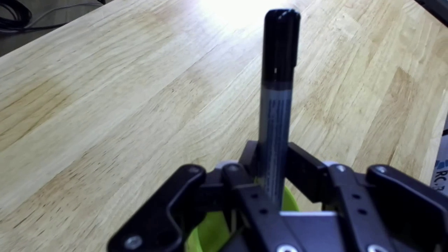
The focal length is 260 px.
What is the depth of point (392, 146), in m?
0.396
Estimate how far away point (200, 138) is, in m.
0.303
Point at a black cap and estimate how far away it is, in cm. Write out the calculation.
Position in the image: (282, 19)
Opposite edges: (263, 47), (297, 50)
Size in the image = sqrt((297 - 263)^2 + (50 - 47)^2) = 34 px
Physical size ≈ 1.8 cm
Depth = focal length * physical size / size in the image = 260 * 1.8 / 34 = 13.8 cm
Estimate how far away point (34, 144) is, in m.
0.248
